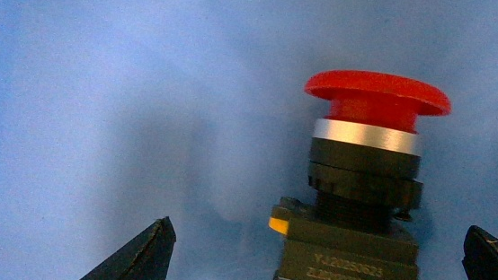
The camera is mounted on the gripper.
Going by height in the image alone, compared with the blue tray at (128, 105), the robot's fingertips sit lower.
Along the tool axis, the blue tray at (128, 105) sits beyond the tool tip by 0.04 m.
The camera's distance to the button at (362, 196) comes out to 0.08 m.
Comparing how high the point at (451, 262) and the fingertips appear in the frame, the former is lower.
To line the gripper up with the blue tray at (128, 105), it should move 0.06 m to the left and 0.02 m up.
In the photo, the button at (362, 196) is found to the right of the gripper.
